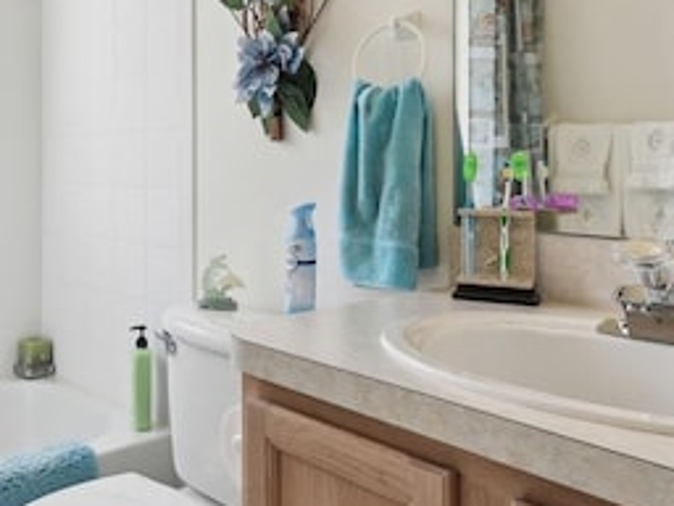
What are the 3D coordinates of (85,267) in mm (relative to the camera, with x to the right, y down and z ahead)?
(-813, 49, 2322)

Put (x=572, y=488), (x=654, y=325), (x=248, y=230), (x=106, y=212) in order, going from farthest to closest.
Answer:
(x=106, y=212), (x=248, y=230), (x=654, y=325), (x=572, y=488)

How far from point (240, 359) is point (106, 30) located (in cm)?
148

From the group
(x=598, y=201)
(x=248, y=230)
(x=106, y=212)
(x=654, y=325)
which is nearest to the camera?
(x=654, y=325)

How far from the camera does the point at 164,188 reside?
2.01 m

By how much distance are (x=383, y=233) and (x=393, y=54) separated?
353 mm

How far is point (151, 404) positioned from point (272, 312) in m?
0.50

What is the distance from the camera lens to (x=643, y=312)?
1082 mm

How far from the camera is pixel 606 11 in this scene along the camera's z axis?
1.24m

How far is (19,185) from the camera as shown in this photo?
241cm

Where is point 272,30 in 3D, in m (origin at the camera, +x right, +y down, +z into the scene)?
(-0.14, -0.48, 1.57)

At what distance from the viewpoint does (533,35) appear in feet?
4.29

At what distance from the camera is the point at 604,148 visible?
1.26 m

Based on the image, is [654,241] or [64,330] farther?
[64,330]

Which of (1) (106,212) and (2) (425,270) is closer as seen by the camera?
(2) (425,270)

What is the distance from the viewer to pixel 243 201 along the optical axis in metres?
1.79

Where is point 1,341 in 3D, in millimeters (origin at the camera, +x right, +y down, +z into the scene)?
(-1136, 304, 2406)

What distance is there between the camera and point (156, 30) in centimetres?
197

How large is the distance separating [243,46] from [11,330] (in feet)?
4.68

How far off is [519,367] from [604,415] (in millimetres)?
380

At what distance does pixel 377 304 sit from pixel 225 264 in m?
0.63

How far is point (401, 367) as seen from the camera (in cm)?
93

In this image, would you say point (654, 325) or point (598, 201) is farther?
point (598, 201)
